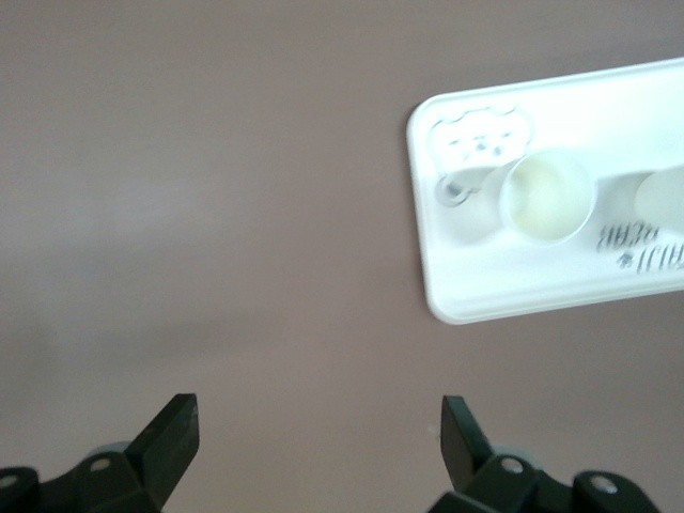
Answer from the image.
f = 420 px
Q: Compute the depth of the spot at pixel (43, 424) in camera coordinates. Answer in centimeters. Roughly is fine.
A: 44 centimeters.
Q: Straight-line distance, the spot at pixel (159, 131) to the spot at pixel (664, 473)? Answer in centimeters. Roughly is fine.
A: 65 centimeters.
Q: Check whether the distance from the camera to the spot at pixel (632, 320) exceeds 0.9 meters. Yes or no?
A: No.
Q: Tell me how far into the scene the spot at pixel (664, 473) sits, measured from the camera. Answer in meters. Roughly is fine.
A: 0.46 meters.
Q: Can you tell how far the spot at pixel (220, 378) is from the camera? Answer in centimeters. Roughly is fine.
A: 43 centimeters.
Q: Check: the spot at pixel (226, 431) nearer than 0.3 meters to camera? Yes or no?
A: No.
